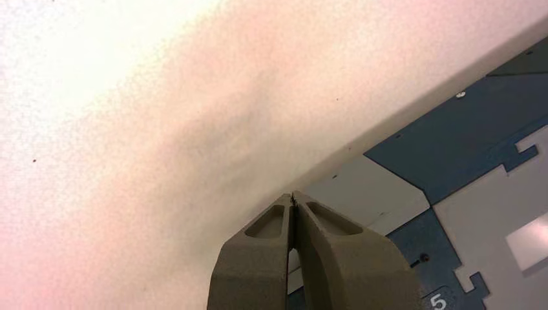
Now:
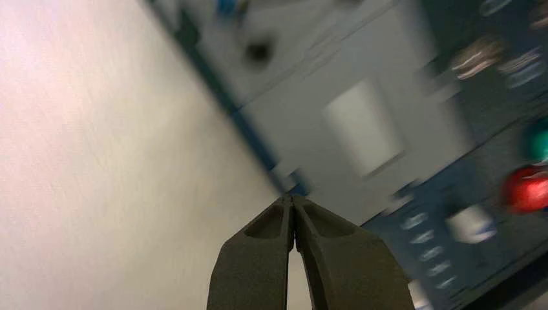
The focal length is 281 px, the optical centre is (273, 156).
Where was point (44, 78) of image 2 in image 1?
[145, 191]
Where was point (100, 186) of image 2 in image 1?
[181, 290]
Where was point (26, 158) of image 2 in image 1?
[117, 261]
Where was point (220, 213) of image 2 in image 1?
out of view
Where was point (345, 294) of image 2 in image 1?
on the gripper
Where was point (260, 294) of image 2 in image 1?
on the gripper
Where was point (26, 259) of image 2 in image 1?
out of view
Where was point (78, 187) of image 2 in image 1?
[160, 290]
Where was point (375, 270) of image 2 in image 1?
on the gripper
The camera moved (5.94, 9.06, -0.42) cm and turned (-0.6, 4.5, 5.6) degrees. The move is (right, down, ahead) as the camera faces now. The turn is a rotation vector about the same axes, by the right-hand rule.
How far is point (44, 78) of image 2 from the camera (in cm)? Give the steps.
Same point in image 1: (145, 191)
Lens distortion: small
Without the rotation = (145, 191) rotated by (0.6, -4.5, -5.6) degrees = (122, 203)
Disparity in y = 203 - 78 = 125 px
Pixels from centre = 203 - 156 = 47 px
Depth = (focal length * move down - pixels from centre * move ahead) / disparity = (281 * 9.06 - 47 * (-0.42)) / 125 = (2545.86 - (-19.74)) / 125 = 2565.6 / 125 = 20.5 cm
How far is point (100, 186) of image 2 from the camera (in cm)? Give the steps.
Same point in image 1: (181, 290)
Lens distortion: small
Without the rotation = (181, 290) rotated by (0.6, -4.5, -5.6) degrees = (170, 300)
Disparity in y = 300 - 186 = 114 px
Pixels from centre = 300 - 156 = 144 px
Depth = (focal length * move down - pixels from centre * move ahead) / disparity = (281 * 9.06 - 144 * (-0.42)) / 114 = (2545.86 - (-60.48)) / 114 = 2606.34 / 114 = 22.9 cm
